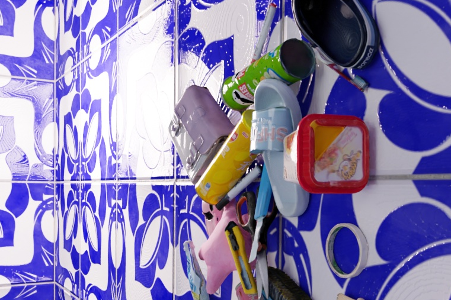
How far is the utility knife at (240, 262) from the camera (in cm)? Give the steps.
Opposite edges: (230, 221), (253, 295)
Real size across the line of sight: about 14.4 cm
Apparent size = sqrt((253 - 230)^2 + (295 - 221)^2) = 77 px
Focal length: about 540 px
Depth = focal length * real size / apparent size = 540 * 14.4 / 77 = 101.0 cm
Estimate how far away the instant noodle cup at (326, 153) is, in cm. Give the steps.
Opposite edges: (283, 153), (369, 153)
Real size across the line of sight: about 13.3 cm
Apparent size = 369 - 283 = 86 px
Depth = focal length * real size / apparent size = 540 * 13.3 / 86 = 83.5 cm
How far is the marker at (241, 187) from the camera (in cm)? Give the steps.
Opposite edges: (216, 208), (261, 167)
Real size across the line of sight: about 12.1 cm
Apparent size = sqrt((261 - 216)^2 + (208 - 167)^2) = 61 px
Depth = focal length * real size / apparent size = 540 * 12.1 / 61 = 107.1 cm
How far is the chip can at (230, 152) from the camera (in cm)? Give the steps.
Opposite edges: (253, 110), (198, 194)
Real size across the line of sight: about 20.0 cm
Apparent size = sqrt((253 - 198)^2 + (194 - 110)^2) = 100 px
Depth = focal length * real size / apparent size = 540 * 20.0 / 100 = 108.0 cm
